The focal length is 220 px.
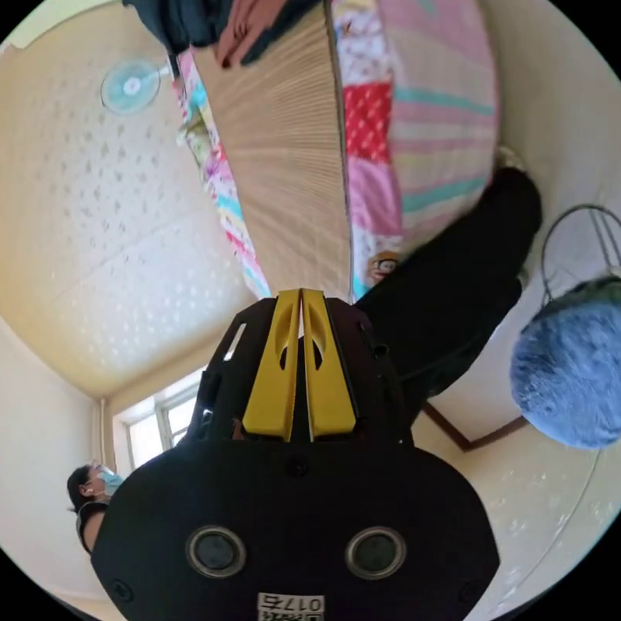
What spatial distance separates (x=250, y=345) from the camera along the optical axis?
0.083 m

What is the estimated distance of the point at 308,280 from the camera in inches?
36.96

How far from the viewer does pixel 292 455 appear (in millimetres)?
49

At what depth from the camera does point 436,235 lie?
47.0 cm

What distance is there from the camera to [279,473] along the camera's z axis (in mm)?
45

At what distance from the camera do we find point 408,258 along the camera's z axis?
18.47 inches

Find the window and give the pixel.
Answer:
(164, 415)

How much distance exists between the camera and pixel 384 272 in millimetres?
497

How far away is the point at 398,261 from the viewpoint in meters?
0.469
